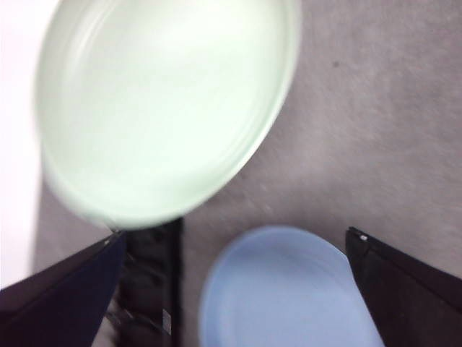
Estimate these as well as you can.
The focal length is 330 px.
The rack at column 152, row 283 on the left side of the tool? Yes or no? Yes.
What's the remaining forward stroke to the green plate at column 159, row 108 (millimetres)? About 130 millimetres.
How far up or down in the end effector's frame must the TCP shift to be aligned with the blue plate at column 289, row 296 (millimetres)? 164 millimetres down.
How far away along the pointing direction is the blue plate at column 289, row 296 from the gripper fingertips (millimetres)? About 157 millimetres.
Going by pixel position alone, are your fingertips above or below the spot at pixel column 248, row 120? Below.
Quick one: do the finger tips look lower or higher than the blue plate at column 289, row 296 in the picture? Higher.
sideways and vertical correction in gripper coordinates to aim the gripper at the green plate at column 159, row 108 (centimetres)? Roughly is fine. 6 centimetres left; 3 centimetres up.
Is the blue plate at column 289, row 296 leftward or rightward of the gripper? Right.
